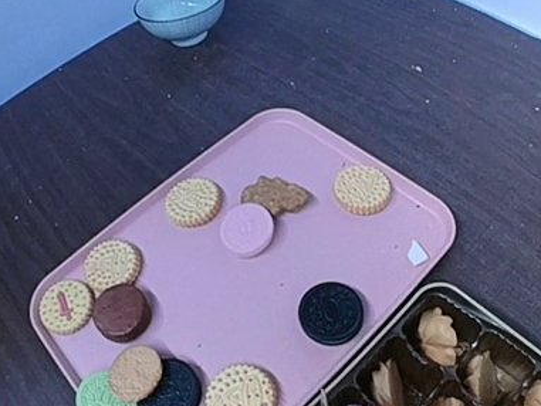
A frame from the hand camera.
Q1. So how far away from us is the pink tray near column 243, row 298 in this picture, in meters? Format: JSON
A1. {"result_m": 0.354}

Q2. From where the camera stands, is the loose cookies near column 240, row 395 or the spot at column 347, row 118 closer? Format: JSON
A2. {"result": "loose cookies near column 240, row 395"}

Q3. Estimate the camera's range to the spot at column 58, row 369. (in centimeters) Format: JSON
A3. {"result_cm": 33.4}

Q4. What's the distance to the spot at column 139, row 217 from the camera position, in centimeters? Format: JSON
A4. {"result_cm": 41.0}

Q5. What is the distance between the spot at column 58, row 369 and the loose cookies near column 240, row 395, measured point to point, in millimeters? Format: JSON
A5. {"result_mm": 148}

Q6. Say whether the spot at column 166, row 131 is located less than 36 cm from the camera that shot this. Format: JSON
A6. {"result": false}

